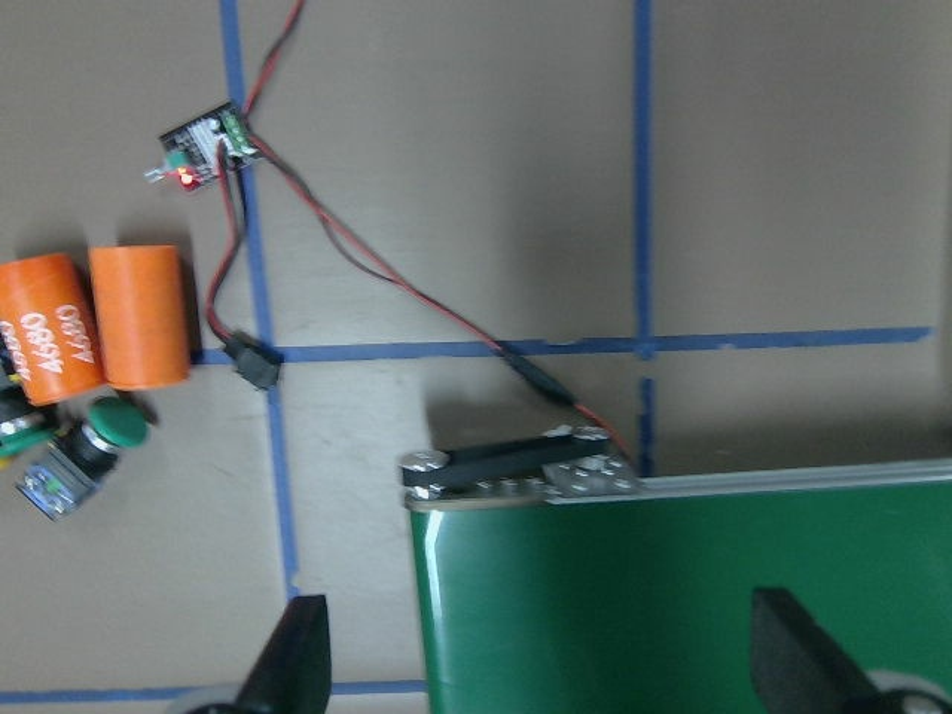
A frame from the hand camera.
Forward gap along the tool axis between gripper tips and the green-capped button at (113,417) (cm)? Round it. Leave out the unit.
26

